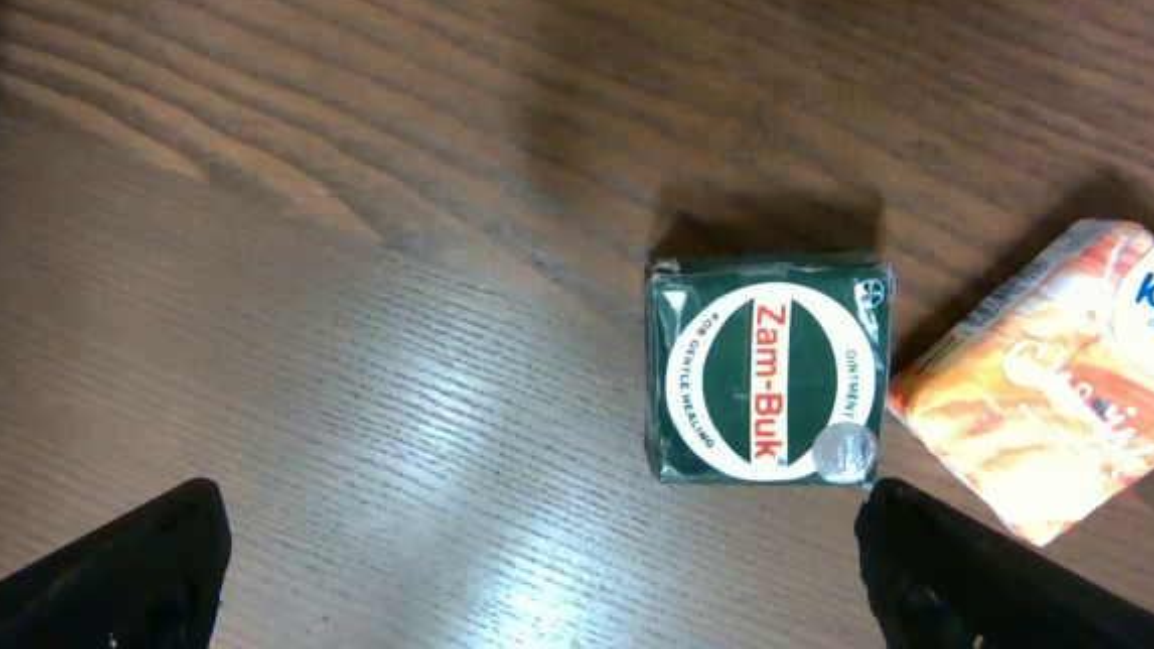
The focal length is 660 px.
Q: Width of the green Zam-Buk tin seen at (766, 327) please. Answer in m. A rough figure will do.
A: Approximately 0.06 m
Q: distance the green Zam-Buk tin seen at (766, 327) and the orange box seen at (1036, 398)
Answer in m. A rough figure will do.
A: Approximately 0.07 m
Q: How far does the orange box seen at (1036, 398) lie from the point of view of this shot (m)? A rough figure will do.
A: Approximately 0.17 m
